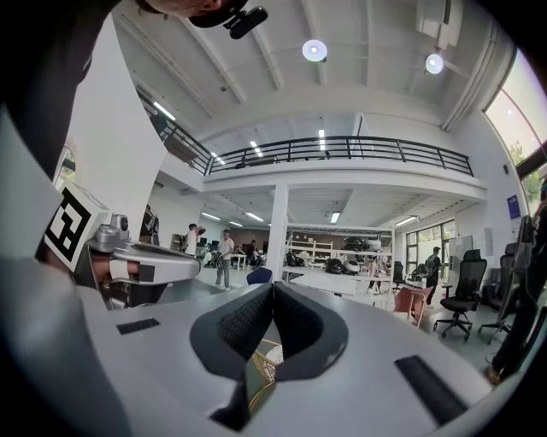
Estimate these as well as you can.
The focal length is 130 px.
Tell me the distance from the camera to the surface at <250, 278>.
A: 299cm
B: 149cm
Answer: B
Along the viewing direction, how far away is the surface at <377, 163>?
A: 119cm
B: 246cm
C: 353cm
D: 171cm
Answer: D
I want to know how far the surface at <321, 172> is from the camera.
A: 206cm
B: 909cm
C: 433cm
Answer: A
